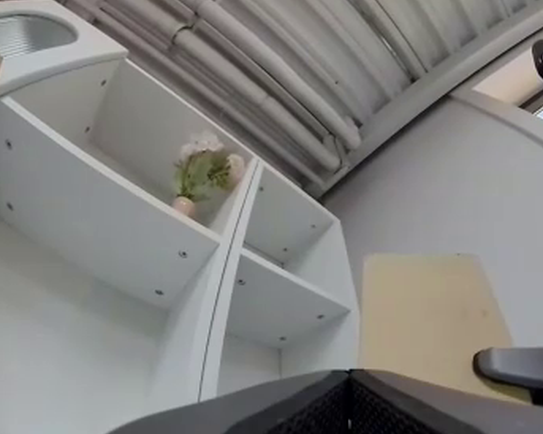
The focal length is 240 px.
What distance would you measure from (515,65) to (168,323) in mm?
1979

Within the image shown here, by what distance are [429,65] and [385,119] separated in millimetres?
522

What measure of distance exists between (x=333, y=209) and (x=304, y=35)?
108.9 cm

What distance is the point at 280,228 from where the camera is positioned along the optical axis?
2.412 feet

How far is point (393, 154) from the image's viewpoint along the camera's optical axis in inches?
51.45

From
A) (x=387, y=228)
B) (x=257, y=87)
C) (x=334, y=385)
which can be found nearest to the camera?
(x=334, y=385)

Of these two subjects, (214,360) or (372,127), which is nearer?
(214,360)

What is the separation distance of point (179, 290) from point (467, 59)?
1.745 meters

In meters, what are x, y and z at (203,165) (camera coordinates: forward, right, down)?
(0.507, -0.140, -0.105)

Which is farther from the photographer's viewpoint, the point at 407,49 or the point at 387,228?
the point at 407,49

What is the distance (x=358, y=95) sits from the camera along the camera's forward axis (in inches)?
56.79

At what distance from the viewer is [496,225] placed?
55.6cm

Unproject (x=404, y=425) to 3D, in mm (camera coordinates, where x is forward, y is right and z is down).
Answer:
(51, 38, 67)

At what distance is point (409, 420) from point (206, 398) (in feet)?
0.717

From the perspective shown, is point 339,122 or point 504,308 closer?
point 504,308

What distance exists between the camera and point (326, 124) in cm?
117.5

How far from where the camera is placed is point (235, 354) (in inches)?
19.71

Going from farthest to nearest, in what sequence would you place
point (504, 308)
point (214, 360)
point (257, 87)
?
point (257, 87), point (504, 308), point (214, 360)

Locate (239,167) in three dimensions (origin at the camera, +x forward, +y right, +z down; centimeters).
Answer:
(55.0, -7.2, -11.0)

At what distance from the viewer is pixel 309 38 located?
4.217 ft

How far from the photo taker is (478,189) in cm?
68.6

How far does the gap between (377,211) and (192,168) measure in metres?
0.931

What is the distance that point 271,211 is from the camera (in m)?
0.701
